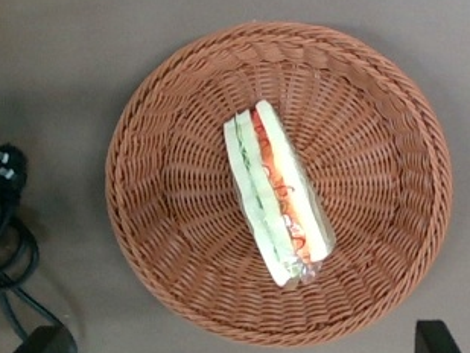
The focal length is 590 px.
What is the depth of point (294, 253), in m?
0.439
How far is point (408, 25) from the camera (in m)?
0.520
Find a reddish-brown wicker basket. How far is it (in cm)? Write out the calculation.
Pixel: (364, 130)
Edges: (107, 184), (450, 184)
Apparent size = 450 − 107 = 343 px
Actual size ≈ 28.9 cm
Distance from the camera = focal length × actual size / apparent size = 590 × 28.9 / 343 = 49.7 cm
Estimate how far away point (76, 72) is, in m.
0.528
